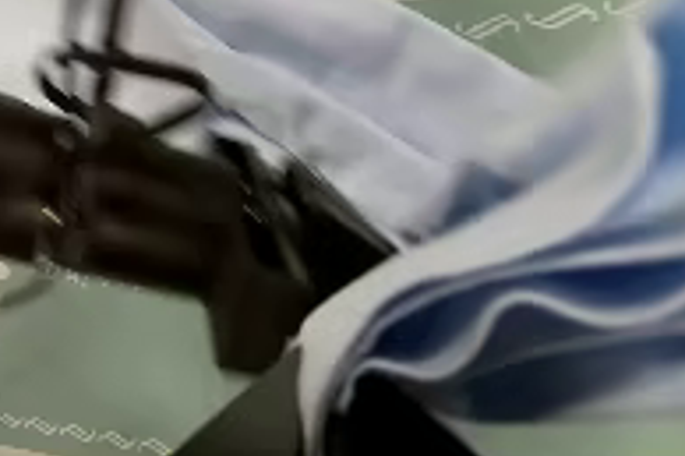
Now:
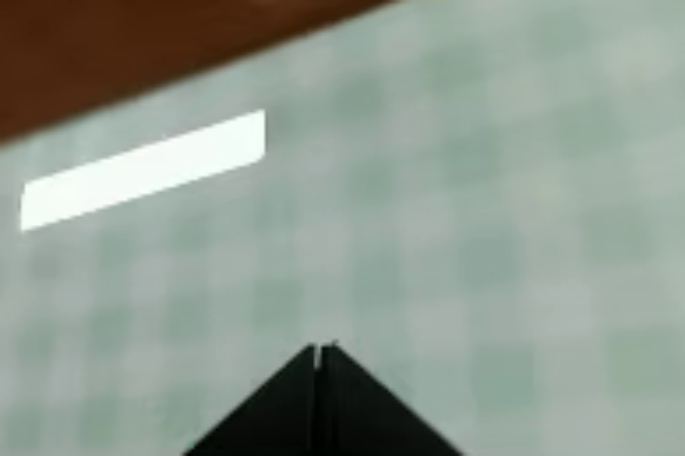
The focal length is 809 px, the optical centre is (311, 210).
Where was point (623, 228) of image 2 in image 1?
out of view
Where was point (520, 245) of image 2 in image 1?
out of view
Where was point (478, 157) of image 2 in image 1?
out of view
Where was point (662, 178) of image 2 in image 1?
out of view
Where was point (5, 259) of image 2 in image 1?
out of view
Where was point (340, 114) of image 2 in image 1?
out of view
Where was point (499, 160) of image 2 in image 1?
out of view
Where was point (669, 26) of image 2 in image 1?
out of view
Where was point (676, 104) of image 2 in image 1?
out of view
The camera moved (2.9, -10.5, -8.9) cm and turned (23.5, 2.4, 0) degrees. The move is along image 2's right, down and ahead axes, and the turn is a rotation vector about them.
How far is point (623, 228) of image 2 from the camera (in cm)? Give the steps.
Same point in image 1: out of view, so can't triangulate
Estimated depth ≈ 46.8 cm
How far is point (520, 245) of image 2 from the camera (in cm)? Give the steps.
Same point in image 1: out of view, so can't triangulate
Estimated depth ≈ 49.1 cm
